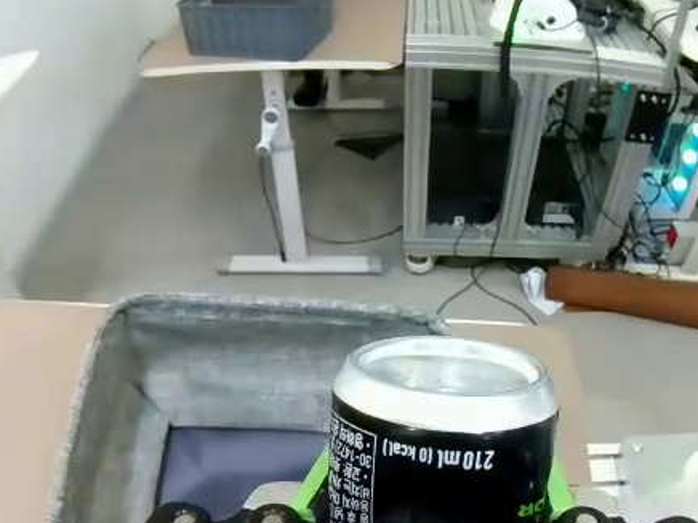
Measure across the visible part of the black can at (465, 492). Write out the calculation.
Physical size: about 4.4 cm
Edge pixels: (328, 486), (547, 497)
Apparent size = sqrt((547 - 328)^2 + (497 - 486)^2) = 219 px
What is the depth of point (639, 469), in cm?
50.8
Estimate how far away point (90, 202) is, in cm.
185.3
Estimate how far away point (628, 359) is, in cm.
141.6
